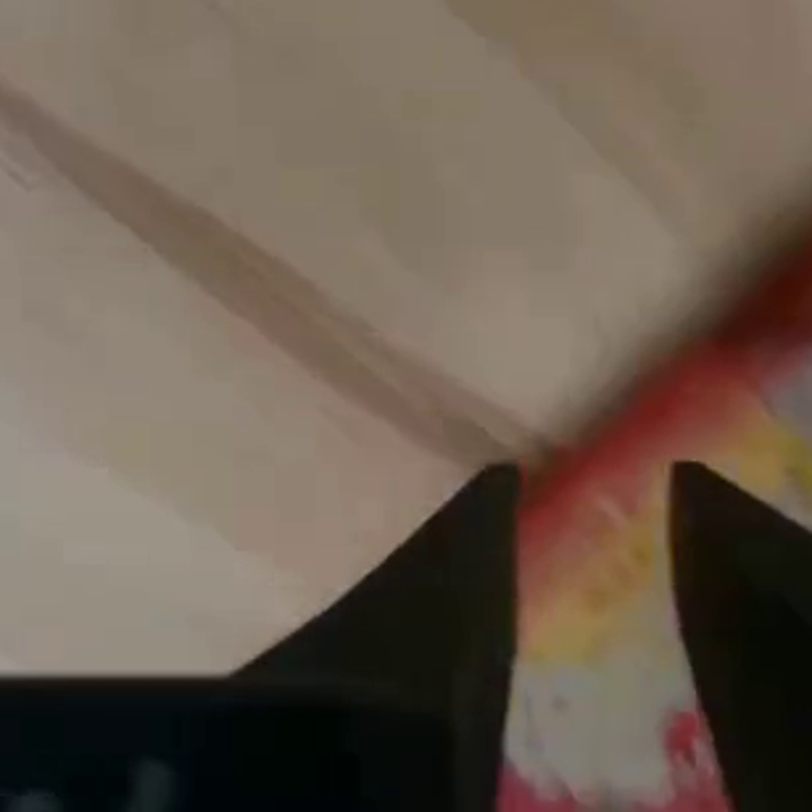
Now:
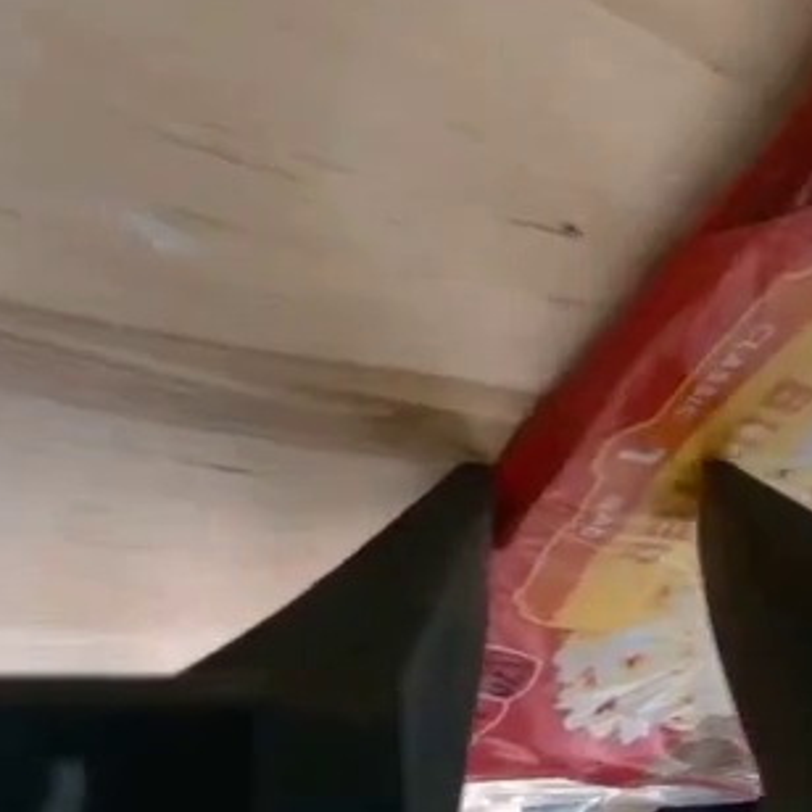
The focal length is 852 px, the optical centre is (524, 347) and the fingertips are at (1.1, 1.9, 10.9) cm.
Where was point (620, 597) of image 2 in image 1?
[570, 636]
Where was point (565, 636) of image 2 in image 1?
[529, 658]
